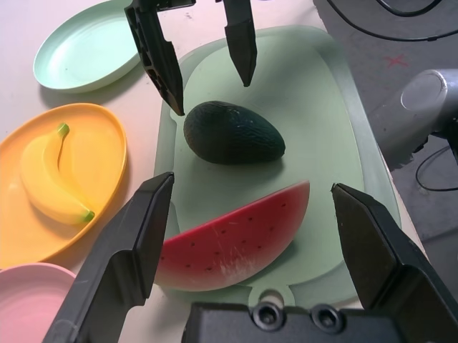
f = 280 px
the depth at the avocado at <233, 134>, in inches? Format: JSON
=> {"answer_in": 9.4}
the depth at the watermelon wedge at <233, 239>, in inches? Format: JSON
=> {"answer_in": 7.5}
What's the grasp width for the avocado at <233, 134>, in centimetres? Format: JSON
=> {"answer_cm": 5.5}
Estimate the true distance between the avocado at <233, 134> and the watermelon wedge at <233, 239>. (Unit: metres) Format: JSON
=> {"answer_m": 0.091}
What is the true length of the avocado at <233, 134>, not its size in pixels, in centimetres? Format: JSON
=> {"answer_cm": 9.3}
